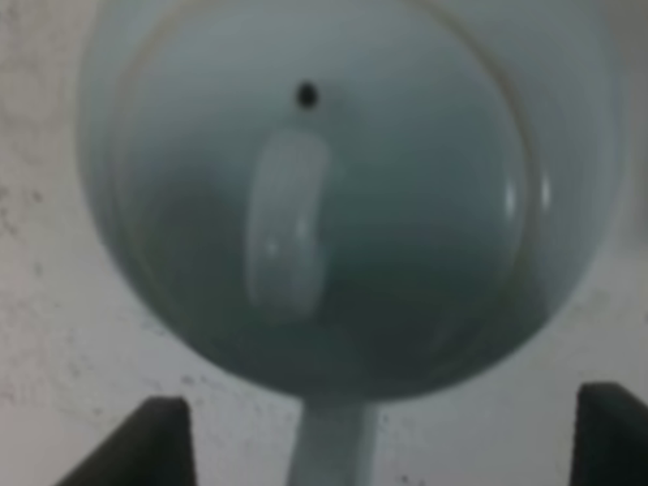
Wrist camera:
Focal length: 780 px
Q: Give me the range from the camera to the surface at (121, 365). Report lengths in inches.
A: 7.5
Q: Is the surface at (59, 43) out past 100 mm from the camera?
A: Yes.
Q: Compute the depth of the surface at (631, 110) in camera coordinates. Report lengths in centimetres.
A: 14.6
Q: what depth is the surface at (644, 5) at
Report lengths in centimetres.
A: 13.9
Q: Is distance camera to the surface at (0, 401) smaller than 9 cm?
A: No.
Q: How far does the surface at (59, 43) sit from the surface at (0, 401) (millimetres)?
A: 93
